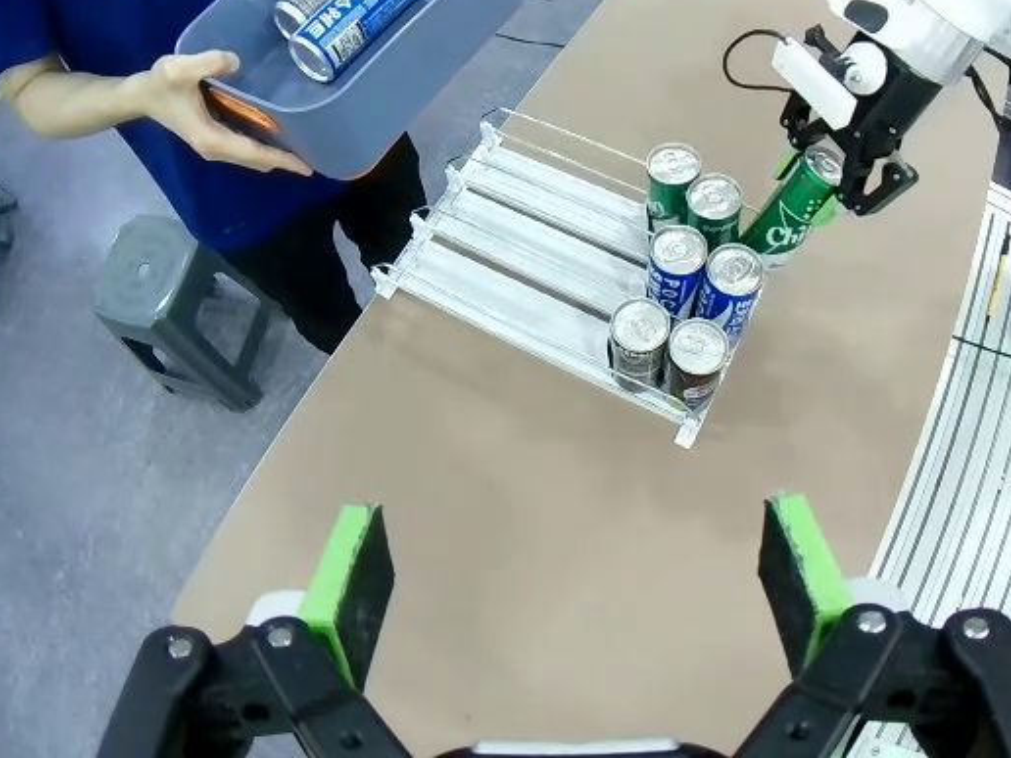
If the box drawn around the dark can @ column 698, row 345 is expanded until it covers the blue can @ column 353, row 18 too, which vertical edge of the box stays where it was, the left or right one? right
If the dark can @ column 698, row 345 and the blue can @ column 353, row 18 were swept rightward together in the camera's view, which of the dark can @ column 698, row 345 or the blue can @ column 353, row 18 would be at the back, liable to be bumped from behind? the blue can
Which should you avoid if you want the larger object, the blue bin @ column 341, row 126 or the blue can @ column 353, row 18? the blue can
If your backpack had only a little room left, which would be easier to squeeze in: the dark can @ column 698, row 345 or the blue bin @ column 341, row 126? the dark can
